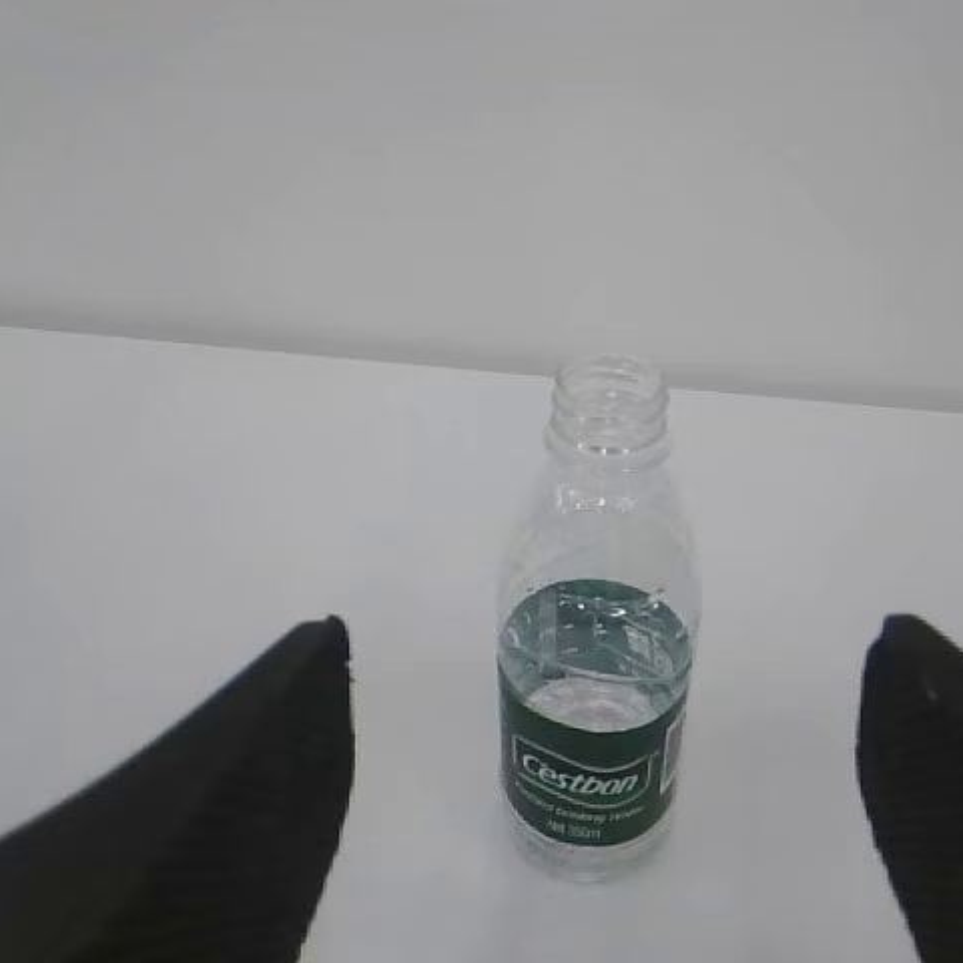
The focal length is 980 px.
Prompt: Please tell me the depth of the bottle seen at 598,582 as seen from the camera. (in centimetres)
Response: 25.8 cm

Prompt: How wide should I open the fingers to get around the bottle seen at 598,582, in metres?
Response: 0.055 m

